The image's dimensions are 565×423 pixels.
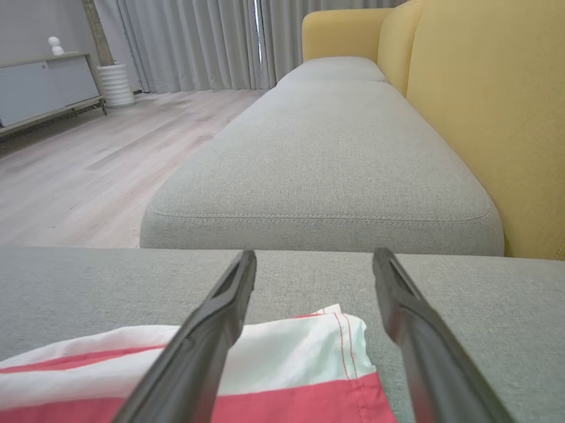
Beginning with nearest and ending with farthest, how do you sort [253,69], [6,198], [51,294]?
[51,294] → [6,198] → [253,69]

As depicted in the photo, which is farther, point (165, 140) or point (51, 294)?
point (165, 140)

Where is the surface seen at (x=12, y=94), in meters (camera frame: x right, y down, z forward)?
(-1.697, -0.738, 1.960)

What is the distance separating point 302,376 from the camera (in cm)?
14.6

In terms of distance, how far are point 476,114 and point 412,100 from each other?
598 mm

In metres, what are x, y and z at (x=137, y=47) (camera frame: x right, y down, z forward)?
(-1.598, -1.809, 3.457)

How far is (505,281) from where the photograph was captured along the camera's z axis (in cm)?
22.1

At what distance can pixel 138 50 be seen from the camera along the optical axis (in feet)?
11.374

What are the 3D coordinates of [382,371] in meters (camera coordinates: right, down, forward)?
(0.058, 0.093, 0.157)

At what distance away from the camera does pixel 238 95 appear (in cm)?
315.1

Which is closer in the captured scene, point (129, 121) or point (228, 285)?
point (228, 285)

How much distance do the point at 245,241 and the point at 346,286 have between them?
22.2 cm

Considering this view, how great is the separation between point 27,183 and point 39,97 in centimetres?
95.7

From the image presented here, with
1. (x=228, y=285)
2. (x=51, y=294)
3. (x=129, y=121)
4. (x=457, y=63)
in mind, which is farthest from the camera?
(x=129, y=121)

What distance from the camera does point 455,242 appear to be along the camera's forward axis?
37.6 centimetres

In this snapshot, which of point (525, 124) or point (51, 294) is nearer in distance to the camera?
point (51, 294)

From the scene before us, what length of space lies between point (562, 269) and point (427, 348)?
0.955 ft

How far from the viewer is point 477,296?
20.5 centimetres

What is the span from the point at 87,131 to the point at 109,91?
0.802m

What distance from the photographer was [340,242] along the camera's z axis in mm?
398

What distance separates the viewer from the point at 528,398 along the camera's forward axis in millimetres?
135

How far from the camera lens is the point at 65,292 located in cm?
24.4

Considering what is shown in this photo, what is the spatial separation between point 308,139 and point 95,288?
1.450 feet
